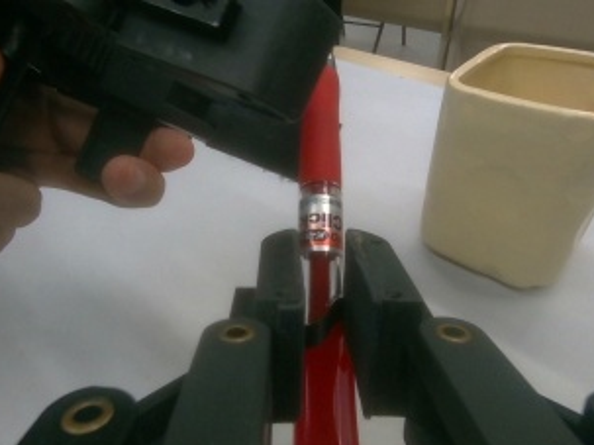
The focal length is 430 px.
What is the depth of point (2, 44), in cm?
12.0
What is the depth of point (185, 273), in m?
0.278
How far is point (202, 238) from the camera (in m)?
0.303
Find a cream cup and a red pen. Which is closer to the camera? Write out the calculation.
Cream cup: pixel (534, 155), depth ≈ 19.6 cm
Red pen: pixel (320, 177), depth ≈ 9.5 cm
Compare the depths: 9.5 < 19.6
Answer: red pen
